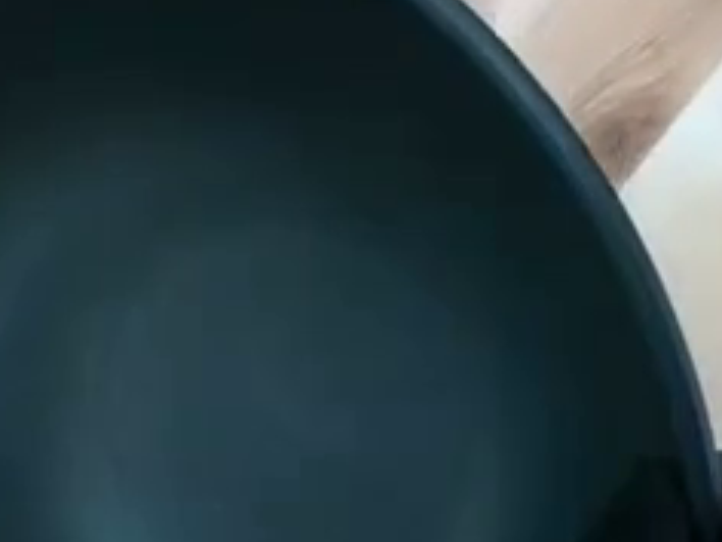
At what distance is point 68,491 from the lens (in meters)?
0.158

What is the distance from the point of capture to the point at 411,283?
0.465 ft

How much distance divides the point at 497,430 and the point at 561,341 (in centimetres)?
1.9

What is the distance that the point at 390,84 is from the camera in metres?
0.124

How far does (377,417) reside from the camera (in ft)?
0.485

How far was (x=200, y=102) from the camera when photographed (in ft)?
0.452

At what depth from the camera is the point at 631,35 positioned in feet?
0.707

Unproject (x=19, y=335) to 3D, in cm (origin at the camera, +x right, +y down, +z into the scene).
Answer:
(-4.7, 1.0, 15.7)

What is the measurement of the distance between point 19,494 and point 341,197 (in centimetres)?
6.5

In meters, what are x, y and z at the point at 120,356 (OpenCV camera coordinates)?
(-0.033, 0.013, 0.157)

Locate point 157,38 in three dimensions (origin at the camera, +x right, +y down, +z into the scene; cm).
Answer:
(-2.3, -2.8, 13.1)

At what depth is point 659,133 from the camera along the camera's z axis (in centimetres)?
21.5

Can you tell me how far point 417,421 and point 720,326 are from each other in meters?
0.101

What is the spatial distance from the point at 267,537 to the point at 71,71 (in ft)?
0.229

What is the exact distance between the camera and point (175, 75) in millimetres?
135

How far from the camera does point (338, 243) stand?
145 millimetres
